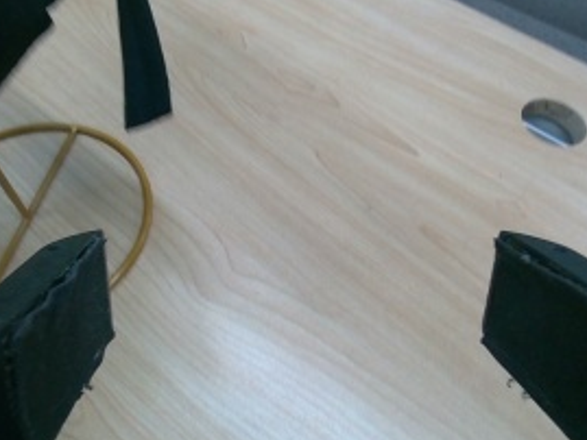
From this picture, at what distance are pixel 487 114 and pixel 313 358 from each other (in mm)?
243

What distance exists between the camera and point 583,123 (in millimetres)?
389

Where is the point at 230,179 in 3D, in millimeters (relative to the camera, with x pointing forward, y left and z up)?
(328, 44, 28)

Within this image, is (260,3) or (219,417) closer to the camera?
(219,417)

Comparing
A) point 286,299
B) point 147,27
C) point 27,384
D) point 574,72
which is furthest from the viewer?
point 574,72

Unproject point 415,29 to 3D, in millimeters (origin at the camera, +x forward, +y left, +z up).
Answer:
(433, -108, 171)

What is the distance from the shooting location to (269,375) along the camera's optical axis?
0.858ft

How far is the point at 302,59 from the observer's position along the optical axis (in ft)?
1.311

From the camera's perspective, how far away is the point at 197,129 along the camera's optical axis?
34.9cm

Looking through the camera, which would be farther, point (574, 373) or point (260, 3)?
point (260, 3)

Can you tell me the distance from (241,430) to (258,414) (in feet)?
0.039

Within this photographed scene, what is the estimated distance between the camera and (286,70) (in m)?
0.391

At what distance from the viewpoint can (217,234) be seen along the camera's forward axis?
304 mm

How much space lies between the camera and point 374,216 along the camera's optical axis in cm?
32.3

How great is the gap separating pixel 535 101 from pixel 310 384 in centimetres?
29.8

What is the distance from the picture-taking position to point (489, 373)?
275 millimetres

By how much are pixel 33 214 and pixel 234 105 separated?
16.5cm
